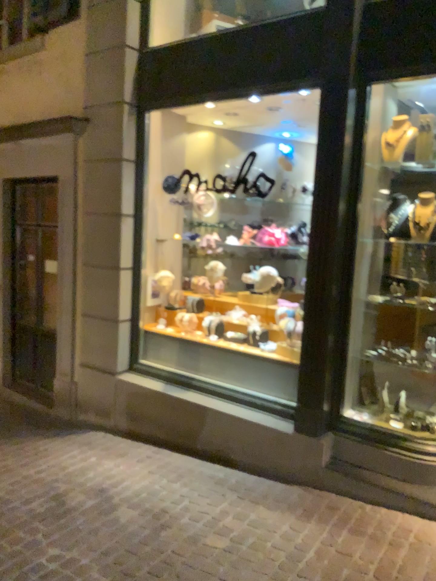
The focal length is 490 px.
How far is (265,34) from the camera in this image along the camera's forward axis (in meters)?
3.52

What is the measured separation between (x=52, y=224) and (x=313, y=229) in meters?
2.74

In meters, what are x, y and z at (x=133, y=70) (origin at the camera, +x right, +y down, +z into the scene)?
(-0.71, -1.83, 4.20)

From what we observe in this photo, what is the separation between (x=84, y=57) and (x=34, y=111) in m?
0.75

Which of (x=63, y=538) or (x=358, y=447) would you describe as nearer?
(x=63, y=538)

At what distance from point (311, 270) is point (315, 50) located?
4.86 feet

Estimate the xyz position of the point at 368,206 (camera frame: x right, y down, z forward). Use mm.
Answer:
(1069, -550, 3473)

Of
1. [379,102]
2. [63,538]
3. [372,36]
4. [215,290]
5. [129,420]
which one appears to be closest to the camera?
[63,538]

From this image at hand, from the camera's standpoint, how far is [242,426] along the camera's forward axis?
362cm

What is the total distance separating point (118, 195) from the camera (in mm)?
4305

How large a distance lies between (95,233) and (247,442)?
2296 millimetres

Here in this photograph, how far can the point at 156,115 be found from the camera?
4566mm

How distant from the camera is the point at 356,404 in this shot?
145 inches

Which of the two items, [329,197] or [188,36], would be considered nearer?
[329,197]

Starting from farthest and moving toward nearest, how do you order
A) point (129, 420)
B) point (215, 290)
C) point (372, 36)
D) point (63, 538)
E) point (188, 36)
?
point (215, 290)
point (129, 420)
point (188, 36)
point (372, 36)
point (63, 538)

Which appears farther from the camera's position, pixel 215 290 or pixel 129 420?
pixel 215 290

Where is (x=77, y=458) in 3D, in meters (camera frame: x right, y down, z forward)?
(-1.09, 1.36, 3.81)

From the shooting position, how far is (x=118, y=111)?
4254 mm

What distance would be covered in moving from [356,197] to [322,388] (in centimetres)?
133

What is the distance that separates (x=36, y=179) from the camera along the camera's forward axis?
15.9 feet

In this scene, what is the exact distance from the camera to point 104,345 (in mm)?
4543

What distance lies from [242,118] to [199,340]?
2006mm

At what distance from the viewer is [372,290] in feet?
12.6
